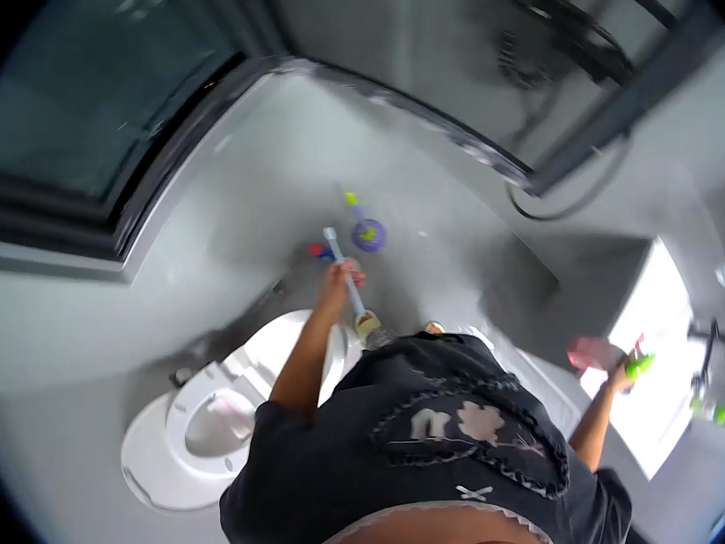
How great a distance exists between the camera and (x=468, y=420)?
23.5cm

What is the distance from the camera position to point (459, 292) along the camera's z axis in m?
1.299

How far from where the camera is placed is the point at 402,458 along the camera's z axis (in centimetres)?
17.8

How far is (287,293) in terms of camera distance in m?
1.454

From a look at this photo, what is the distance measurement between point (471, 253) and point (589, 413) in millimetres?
1003

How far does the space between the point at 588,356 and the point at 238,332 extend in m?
1.330

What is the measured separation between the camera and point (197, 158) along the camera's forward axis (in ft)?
1.871

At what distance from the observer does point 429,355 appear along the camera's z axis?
0.361 m

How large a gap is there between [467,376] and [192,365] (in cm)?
111.5

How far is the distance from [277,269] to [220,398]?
2.236 feet

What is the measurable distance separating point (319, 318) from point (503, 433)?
13.13 inches

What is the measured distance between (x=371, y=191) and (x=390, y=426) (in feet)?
4.007

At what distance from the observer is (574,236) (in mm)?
735

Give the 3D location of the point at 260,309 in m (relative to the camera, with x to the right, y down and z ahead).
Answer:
(-0.514, 0.184, 1.329)

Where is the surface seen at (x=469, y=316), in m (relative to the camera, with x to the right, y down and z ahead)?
(0.535, 0.225, 1.314)

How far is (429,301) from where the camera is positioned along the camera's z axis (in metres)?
1.351

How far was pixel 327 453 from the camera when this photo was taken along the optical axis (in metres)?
0.185

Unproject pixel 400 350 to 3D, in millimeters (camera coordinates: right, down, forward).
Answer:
(54, 114, 392)
